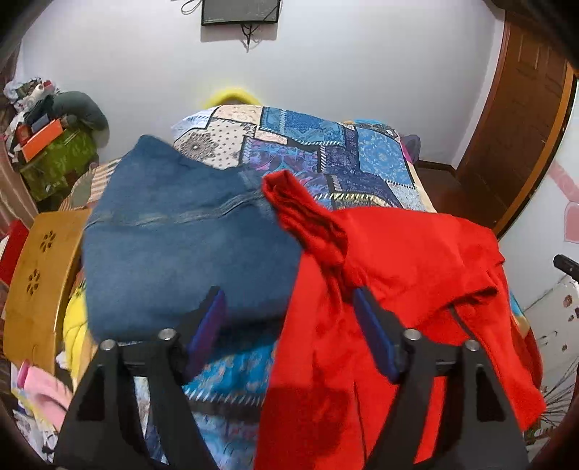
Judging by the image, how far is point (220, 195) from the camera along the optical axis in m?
0.250

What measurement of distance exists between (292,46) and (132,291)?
4.330ft

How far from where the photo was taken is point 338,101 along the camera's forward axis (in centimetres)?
121.8

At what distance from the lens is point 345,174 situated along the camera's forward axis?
53.4 cm

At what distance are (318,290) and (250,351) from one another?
0.513 feet

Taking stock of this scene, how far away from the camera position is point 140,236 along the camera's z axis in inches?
6.97

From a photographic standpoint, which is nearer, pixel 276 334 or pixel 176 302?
pixel 176 302

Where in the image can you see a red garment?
(391, 289)

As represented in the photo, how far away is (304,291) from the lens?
193 mm

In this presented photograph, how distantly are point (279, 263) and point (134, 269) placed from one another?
0.426 feet

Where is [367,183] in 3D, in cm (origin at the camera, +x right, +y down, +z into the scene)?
(18.2, -11.7, 49.4)

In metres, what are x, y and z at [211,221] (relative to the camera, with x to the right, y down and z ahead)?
(-0.083, -0.013, 0.225)

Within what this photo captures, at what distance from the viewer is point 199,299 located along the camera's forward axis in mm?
157

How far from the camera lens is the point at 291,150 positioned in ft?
1.728

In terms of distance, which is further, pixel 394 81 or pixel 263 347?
pixel 394 81

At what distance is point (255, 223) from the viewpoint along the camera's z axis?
0.225 m

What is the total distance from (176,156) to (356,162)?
470 millimetres

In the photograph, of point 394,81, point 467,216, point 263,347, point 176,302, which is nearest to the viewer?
point 176,302

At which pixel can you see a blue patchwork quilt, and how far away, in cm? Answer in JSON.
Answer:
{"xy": [326, 145], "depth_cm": 56.9}

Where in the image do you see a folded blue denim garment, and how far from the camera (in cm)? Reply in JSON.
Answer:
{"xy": [181, 239], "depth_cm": 19.7}
